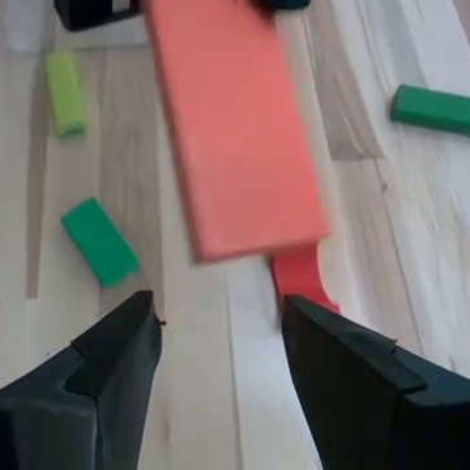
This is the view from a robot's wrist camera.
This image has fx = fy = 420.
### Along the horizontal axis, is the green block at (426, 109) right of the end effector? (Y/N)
Y

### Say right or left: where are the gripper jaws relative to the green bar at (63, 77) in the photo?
right

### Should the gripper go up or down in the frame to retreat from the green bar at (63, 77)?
down

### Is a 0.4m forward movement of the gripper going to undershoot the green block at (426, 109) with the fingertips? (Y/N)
N

